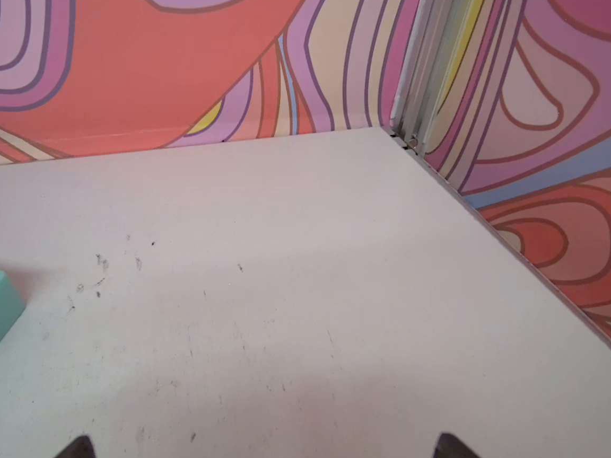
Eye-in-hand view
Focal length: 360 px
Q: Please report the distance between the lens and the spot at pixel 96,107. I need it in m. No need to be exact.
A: around 0.36 m
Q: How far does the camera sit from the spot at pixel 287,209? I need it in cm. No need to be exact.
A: around 31 cm
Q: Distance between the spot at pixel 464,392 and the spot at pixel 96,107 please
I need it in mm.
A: around 403 mm
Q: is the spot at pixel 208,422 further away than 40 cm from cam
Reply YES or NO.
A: NO
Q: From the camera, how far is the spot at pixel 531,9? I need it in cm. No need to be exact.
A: around 34 cm
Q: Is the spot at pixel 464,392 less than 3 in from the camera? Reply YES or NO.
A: NO
